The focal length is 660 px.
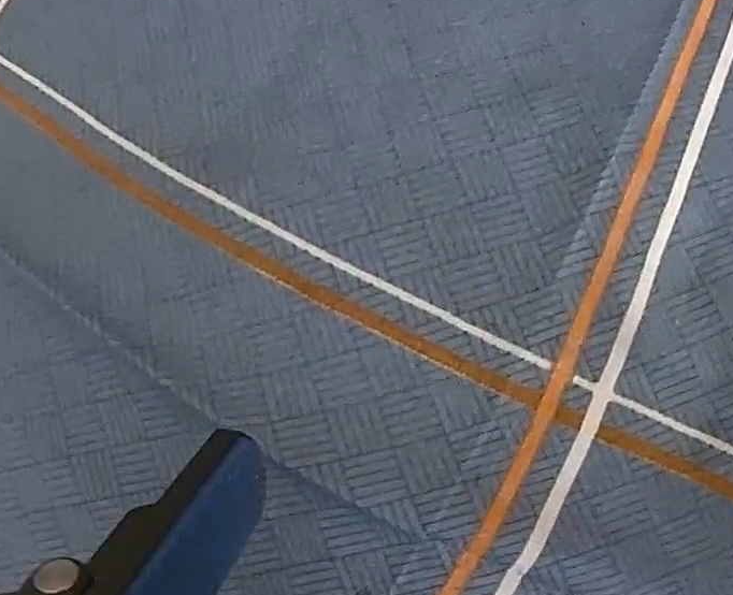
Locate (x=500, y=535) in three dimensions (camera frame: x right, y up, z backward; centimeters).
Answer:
(2.5, -4.8, -12.4)

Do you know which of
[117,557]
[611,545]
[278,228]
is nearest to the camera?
[117,557]

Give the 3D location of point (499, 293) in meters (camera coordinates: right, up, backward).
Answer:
(0.027, 0.001, -0.133)

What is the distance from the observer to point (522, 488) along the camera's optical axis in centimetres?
12.5

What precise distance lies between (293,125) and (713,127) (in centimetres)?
9.7

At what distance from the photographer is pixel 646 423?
0.406ft

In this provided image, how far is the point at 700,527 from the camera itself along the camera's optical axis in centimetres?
11.8

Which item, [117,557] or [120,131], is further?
[120,131]

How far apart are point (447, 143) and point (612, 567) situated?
97mm

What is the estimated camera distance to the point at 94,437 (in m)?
0.140

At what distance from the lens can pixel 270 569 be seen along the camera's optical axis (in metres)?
0.129

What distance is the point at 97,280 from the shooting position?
0.481 feet

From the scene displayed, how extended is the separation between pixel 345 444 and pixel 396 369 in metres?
0.018

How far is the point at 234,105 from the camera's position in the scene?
150 mm

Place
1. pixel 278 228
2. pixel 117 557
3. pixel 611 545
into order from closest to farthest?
pixel 117 557
pixel 611 545
pixel 278 228

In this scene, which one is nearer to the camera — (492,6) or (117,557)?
(117,557)

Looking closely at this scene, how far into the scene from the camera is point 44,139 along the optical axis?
15.7 centimetres

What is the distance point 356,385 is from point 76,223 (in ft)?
0.259

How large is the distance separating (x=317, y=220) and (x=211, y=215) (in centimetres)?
2.5

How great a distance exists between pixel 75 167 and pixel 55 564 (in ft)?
0.347

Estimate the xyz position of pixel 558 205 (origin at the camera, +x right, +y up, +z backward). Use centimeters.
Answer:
(4.0, 1.9, -13.5)

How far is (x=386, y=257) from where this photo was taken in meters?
0.138

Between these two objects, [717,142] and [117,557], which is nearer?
[117,557]
